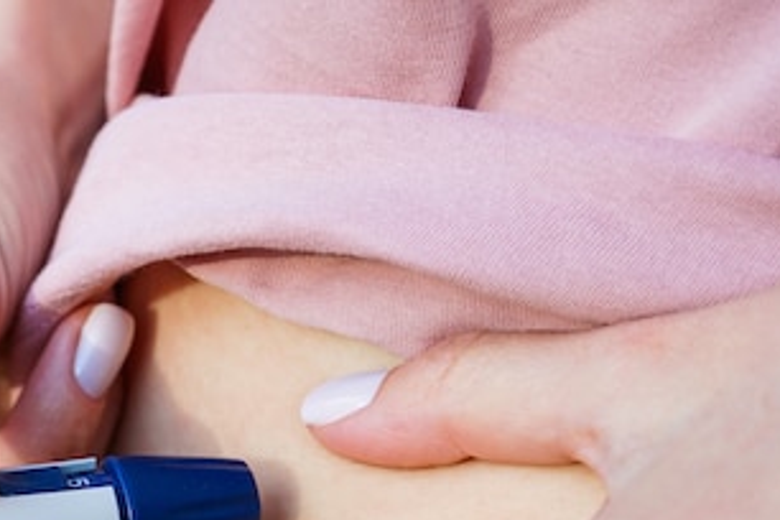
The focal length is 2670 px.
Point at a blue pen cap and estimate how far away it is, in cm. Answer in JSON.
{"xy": [182, 511], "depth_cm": 39.7}
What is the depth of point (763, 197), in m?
0.368
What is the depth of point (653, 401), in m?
0.359
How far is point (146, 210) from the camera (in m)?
0.408
